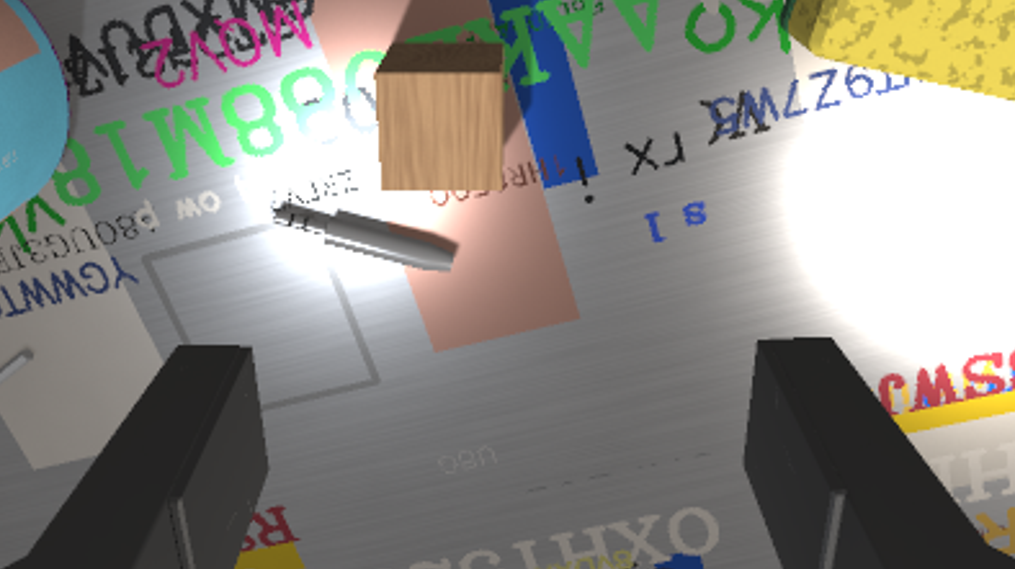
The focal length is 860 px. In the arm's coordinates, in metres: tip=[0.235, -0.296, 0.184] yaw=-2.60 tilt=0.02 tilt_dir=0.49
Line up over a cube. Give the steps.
Cube: pixel (441, 117)
Going straight down, the gripper lands at: (513, 103)
Offset right in the picture ≈ -0.015 m
Offset up in the picture ≈ 0.006 m
Picture right, in the arm's axes = (cos(yaw), sin(yaw)) = (cos(-2.60), sin(-2.60)) = (-0.857, -0.516)
Picture up, in the arm's axes = (-sin(yaw), cos(yaw)) = (0.516, -0.857)
Move = offset right × picture right + offset up × picture up = -0.015 × (-0.857, -0.516) + 0.006 × (0.516, -0.857) = (0.016, 0.003) m
New position = tip + move = (0.235, -0.296) + (0.016, 0.003) = (0.251, -0.293) m
Length of the move = √(0.016² + 0.003²) = 0.016 m
Lined up before the move (within 0.02 m)? 0.016 < 0.02, so yes
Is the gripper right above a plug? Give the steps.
Plug: pixel (372, 240)
Going straight down, the gripper lands at: (513, 103)
Offset right in the picture ≈ -0.036 m
Offset up in the picture ≈ -0.034 m
Picture right, in the arm's axes = (cos(yaw), sin(yaw)) = (cos(-2.60), sin(-2.60)) = (-0.857, -0.516)
Picture up, in the arm's axes = (-sin(yaw), cos(yaw)) = (0.516, -0.857)
Move = offset right × picture right + offset up × picture up = -0.036 × (-0.857, -0.516) + (-0.034) × (0.516, -0.857) = (0.013, 0.048) m
New position = tip + move = (0.235, -0.296) + (0.013, 0.048) = (0.248, -0.248) m
Length of the move = √(0.013² + 0.048²) = 0.050 m
Lined up (within 0.02 m)? 0.050 ≥ 0.02, so no
